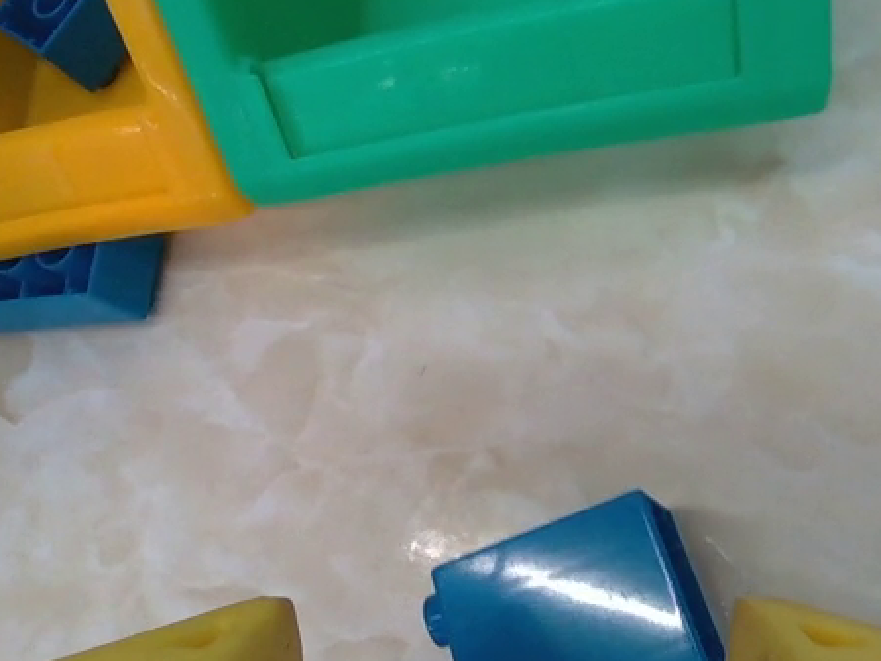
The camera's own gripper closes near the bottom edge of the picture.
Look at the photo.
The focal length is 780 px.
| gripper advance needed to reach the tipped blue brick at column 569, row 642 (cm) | 2.1 |
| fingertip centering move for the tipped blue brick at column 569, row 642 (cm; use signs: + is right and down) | (0.9, 2.4) |
